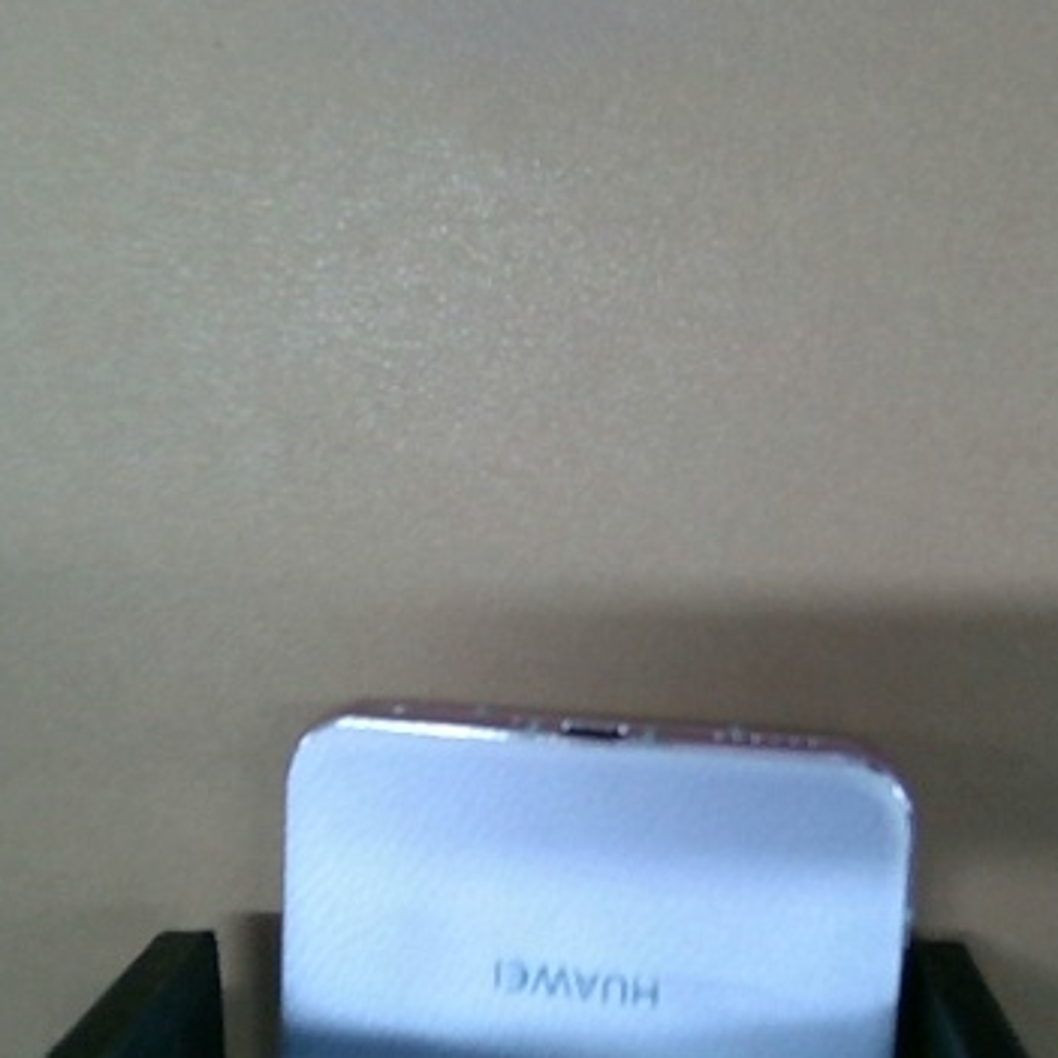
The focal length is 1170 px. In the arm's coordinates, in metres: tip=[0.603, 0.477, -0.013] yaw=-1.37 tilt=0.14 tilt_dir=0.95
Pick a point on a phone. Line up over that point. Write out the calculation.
Phone: at (589, 996)
Where the gripper would land: (575, 968)
Offset right in the image ≈ 0.006 m
Offset up in the image ≈ 0.007 m (measured in the arm's xy plane; from this camera angle, the point appears below the landing spot)
Image right, in the arm's axes = (cos(yaw), sin(yaw)) = (cos(-1.37), sin(-1.37)) = (0.199, -0.980)
Image up, in the arm's axes = (-sin(yaw), cos(yaw)) = (0.980, 0.199)
Move = offset right · image right + offset up · image up = 0.006 · (0.199, -0.980) + 0.007 · (0.980, 0.199) = (0.008, -0.004) m
Target = tip + move = (0.603, 0.477) + (0.008, -0.004) = (0.611, 0.473) m
Length of the move = √(0.008² + (-0.004)²) = 0.009 m
Lined up before moving (within 0.02 m)? 0.009 < 0.02, so yes
